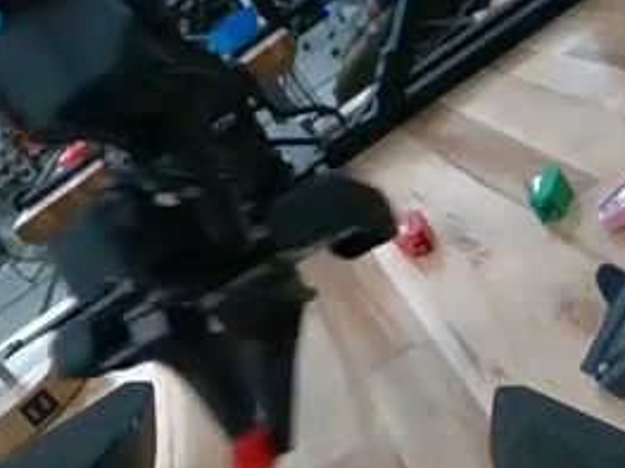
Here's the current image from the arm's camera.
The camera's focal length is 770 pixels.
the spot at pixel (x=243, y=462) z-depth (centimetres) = 35.7
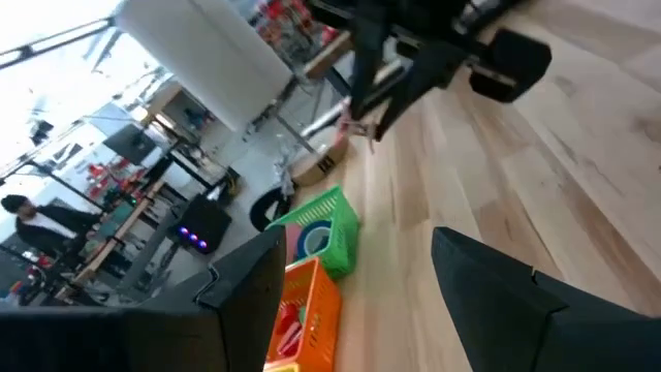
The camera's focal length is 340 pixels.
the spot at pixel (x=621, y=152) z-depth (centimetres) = 27.0
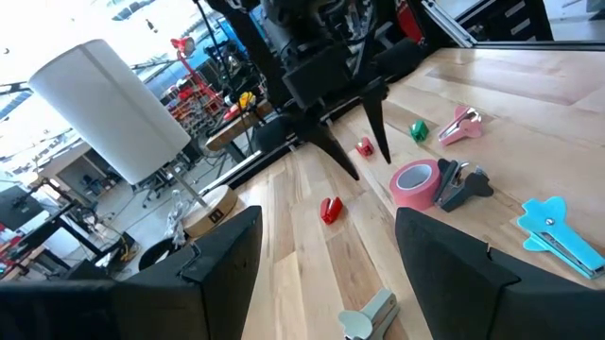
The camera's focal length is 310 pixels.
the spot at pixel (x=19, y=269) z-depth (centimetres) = 291.3
